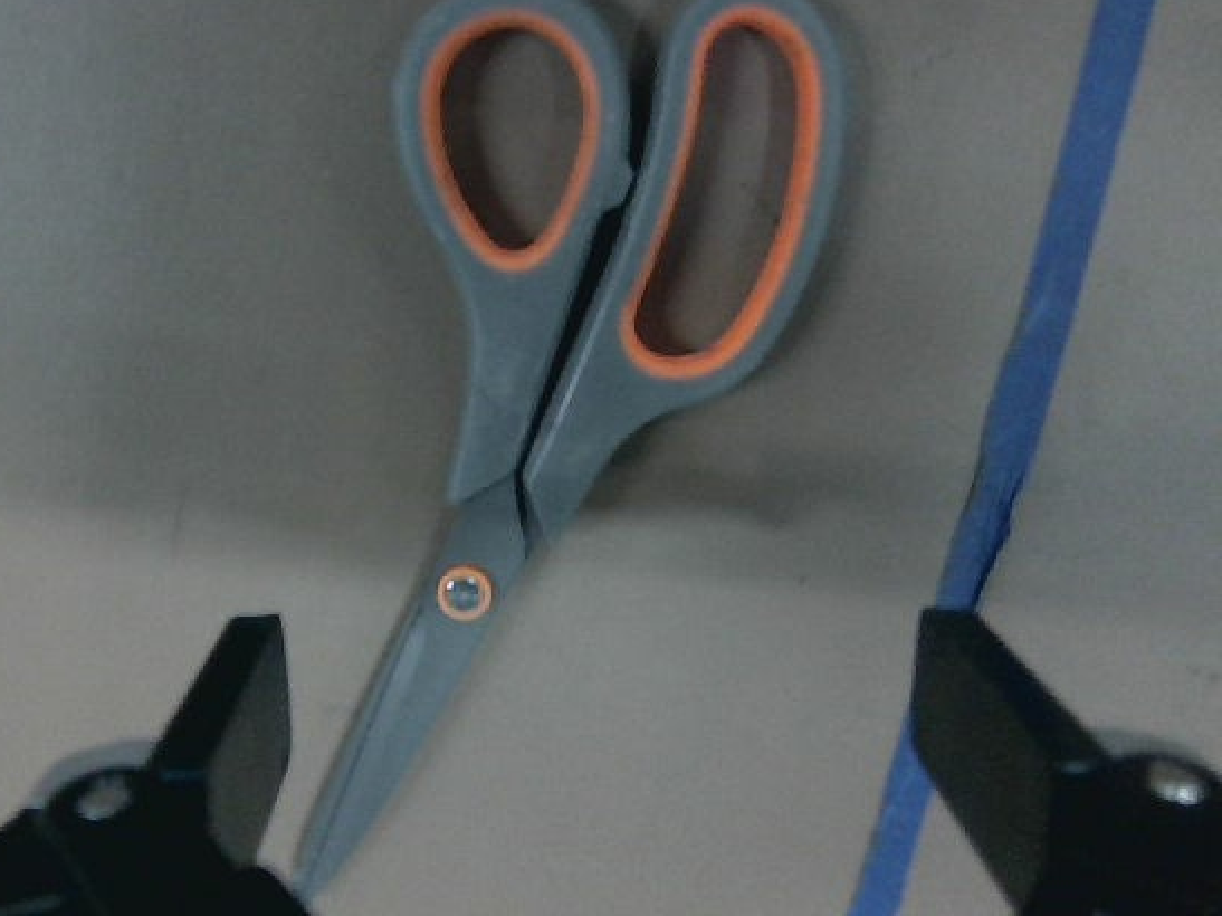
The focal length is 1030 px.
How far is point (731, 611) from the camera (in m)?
0.200
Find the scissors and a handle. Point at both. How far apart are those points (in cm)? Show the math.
Scissors: at (559, 389), depth ~ 18.6 cm
Handle: at (624, 380), depth ~ 18.4 cm
Offset in the image plane ~ 1.2 cm
Depth offset = 18.6 - 18.4 = 0.2 cm
Total distance = sqrt(offset in the image plane**2 + depth offset**2) = sqrt(1.2**2 + 0.2**2) = 1.2 cm
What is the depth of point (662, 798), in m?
0.208
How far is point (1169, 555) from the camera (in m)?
0.196
